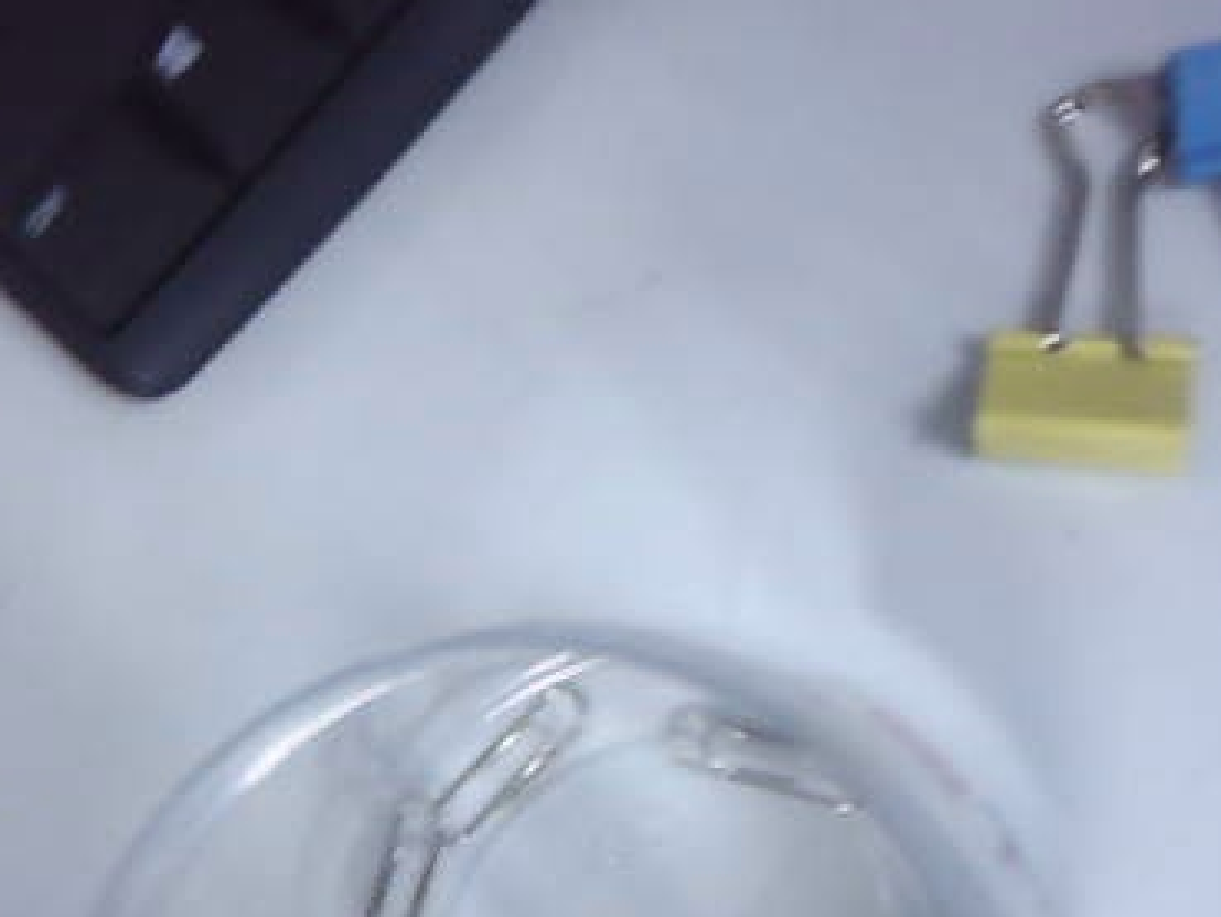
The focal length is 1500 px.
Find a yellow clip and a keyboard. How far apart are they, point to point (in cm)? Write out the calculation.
Yellow clip: at (1080, 402), depth ≈ 18.6 cm
Keyboard: at (134, 48), depth ≈ 20.1 cm
Gap in the image plane ≈ 13.2 cm
Depth gap = 20.1 − 18.6 = 1.5 cm
Total distance = √(gap in the image plane² + depth gap²) = √(13.2² + 1.5²) = 13.3 cm
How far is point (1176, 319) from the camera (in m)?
0.19
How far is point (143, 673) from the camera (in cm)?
22.4
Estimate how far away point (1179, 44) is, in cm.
19.3
